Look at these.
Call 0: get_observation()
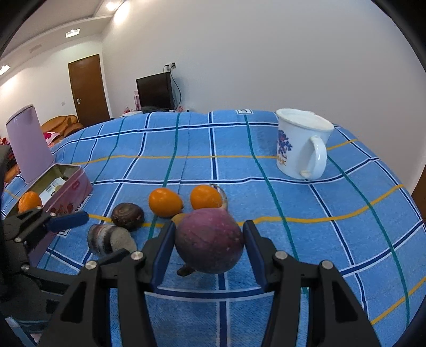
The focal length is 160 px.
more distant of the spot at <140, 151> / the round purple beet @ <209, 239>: the spot at <140, 151>
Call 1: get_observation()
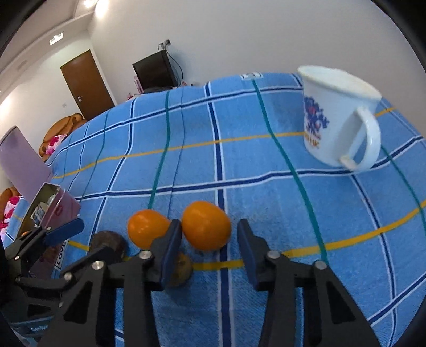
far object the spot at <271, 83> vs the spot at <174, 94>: the spot at <174, 94>
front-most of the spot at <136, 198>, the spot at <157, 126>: the spot at <136, 198>
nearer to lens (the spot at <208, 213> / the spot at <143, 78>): the spot at <208, 213>
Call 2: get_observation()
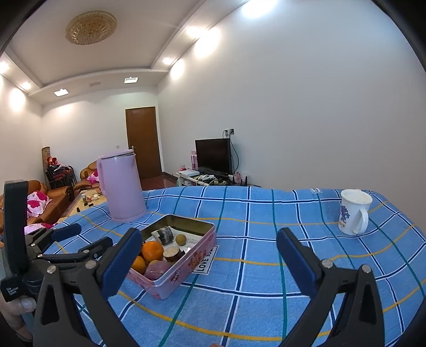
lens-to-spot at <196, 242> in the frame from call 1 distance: 0.109 meters
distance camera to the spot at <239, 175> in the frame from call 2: 1.903 meters
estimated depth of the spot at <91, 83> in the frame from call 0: 2.782 meters
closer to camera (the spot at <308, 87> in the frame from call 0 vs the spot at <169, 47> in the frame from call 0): the spot at <308, 87> in the frame from call 0
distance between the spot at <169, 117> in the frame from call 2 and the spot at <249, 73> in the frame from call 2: 2.533 meters
